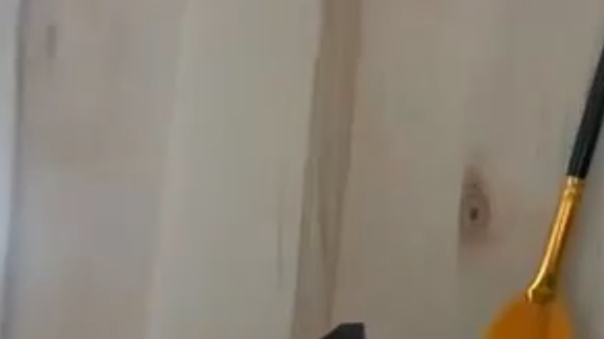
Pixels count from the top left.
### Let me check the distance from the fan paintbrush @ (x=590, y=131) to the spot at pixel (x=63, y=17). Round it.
16 centimetres

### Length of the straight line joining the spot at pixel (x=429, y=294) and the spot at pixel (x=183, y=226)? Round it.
7 centimetres

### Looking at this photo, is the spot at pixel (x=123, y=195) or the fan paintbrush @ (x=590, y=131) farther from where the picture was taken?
the spot at pixel (x=123, y=195)

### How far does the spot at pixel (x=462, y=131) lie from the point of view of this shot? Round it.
17 centimetres

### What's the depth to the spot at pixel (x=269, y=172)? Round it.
19 centimetres

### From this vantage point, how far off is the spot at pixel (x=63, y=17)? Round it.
23 centimetres

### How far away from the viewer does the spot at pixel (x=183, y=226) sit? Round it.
20 centimetres

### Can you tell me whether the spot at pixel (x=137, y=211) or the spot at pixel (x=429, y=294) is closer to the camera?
the spot at pixel (x=429, y=294)

